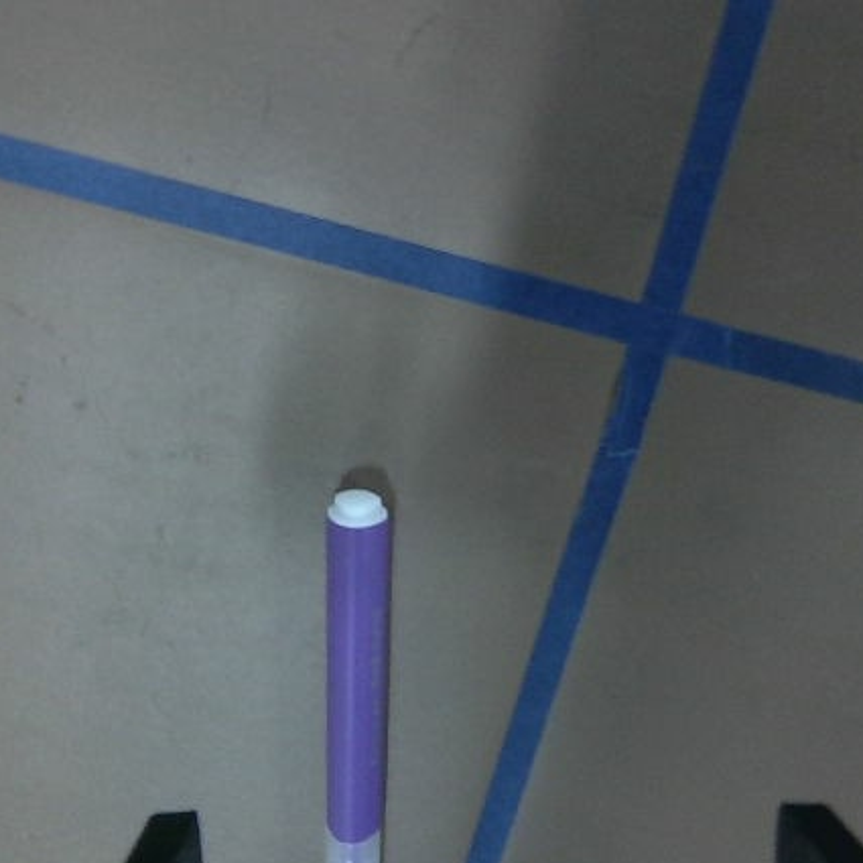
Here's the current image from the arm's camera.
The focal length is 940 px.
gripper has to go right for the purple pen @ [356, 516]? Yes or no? no
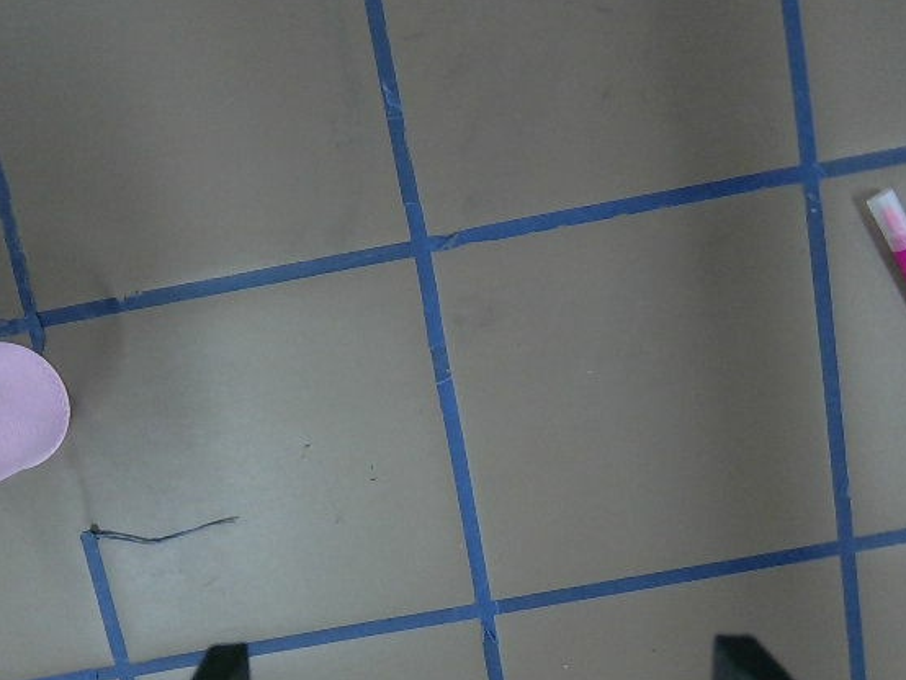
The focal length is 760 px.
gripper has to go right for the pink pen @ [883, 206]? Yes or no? yes
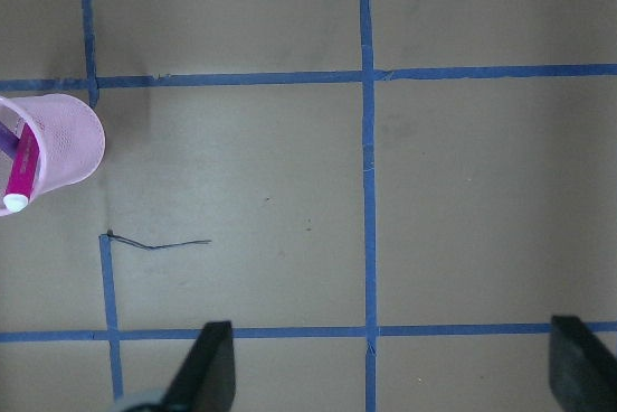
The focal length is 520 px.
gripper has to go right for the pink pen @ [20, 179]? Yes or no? no
